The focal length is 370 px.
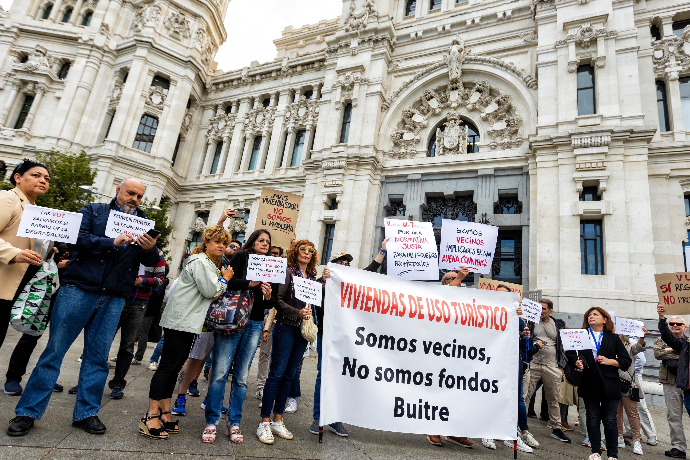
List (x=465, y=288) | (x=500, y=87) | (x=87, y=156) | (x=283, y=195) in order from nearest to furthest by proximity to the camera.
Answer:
1. (x=465, y=288)
2. (x=283, y=195)
3. (x=500, y=87)
4. (x=87, y=156)

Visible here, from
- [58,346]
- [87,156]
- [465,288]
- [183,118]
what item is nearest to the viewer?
[58,346]

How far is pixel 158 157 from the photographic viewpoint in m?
25.2

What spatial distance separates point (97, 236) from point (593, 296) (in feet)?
47.9

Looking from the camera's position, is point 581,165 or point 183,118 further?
point 183,118

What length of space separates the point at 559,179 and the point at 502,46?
26.8 ft

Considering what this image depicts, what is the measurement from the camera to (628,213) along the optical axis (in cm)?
1357

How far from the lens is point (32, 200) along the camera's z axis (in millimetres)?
3799

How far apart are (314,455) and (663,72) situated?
21356 millimetres

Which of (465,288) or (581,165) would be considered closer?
(465,288)

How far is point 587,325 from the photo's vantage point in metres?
5.54

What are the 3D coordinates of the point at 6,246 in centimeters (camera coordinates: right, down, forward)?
(-287, 15, 317)

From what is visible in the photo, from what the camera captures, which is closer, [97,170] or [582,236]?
[582,236]

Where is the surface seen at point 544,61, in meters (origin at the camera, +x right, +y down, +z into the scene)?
(8.87, -7.43, 16.83)

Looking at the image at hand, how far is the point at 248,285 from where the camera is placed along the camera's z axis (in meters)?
4.07

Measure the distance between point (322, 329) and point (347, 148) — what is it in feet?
53.1

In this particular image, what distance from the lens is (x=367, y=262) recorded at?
17.9 metres

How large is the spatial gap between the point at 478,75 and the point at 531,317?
16702 mm

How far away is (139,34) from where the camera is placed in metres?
26.3

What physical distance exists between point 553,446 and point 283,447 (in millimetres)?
4425

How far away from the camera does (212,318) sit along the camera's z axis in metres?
3.95

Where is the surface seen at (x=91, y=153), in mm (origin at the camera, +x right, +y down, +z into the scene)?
(-16214, -4852, 24228)

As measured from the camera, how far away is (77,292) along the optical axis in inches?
144
